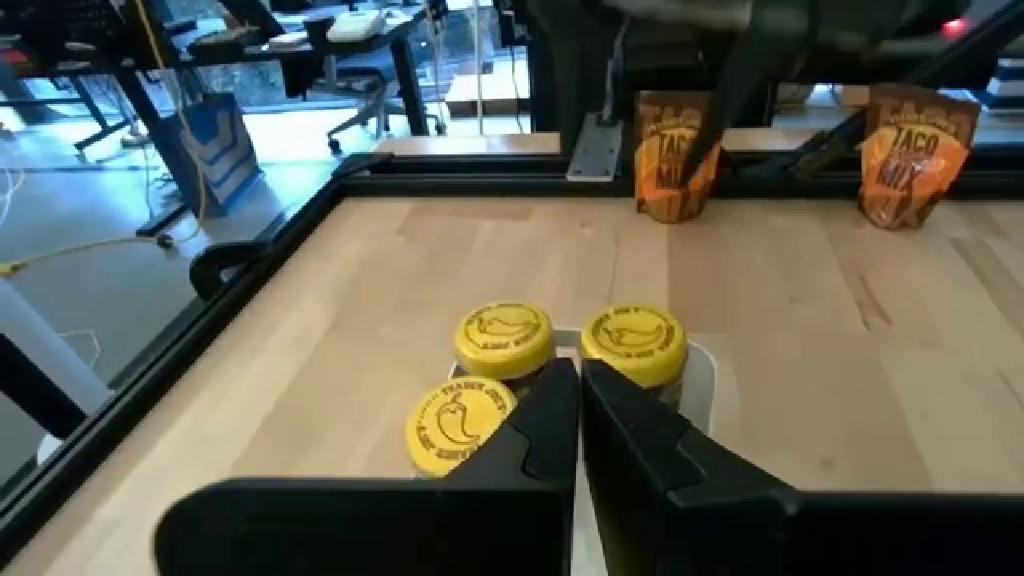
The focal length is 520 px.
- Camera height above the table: 28.8 centimeters
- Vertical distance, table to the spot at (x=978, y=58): 12.6 centimeters
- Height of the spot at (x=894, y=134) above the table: 7.9 centimeters
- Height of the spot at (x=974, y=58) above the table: 12.6 centimeters
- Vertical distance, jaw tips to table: 20.2 centimeters
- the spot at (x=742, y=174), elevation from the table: 1.8 centimeters
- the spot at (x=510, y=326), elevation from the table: 11.5 centimeters
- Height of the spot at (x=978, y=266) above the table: 0.0 centimeters
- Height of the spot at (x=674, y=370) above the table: 10.7 centimeters
